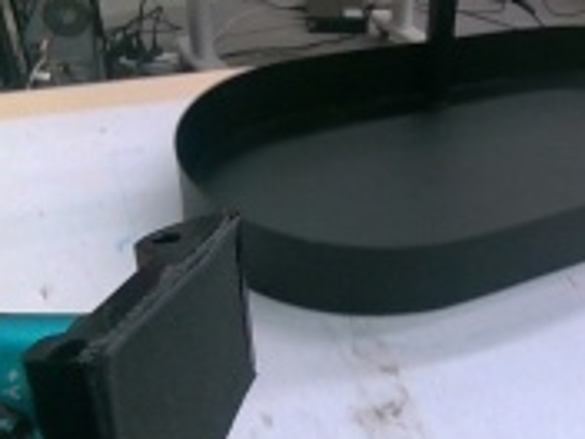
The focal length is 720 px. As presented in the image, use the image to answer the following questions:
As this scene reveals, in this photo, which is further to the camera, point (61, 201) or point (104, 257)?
point (61, 201)

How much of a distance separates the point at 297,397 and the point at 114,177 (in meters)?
0.151

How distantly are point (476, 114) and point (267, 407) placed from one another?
0.704 ft

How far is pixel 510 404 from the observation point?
0.706ft

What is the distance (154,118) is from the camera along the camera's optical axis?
0.377 meters

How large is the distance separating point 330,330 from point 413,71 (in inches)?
7.02

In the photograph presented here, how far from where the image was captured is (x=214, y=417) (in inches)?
3.55

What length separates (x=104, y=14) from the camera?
2330 millimetres

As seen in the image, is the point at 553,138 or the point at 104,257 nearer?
the point at 104,257

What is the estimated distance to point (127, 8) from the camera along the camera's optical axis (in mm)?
2378

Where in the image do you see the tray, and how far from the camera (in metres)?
(483, 164), 0.331 metres

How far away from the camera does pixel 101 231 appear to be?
30.1 cm

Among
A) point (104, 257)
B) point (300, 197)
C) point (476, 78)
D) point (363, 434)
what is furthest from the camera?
point (476, 78)

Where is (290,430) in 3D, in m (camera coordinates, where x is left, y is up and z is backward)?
(0.000, -0.062, -0.214)

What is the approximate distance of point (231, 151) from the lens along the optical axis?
13.29 inches

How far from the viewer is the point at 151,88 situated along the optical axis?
406 mm

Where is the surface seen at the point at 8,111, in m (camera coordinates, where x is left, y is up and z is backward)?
(0.132, 0.051, -0.387)

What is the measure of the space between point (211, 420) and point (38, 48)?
160.4 centimetres
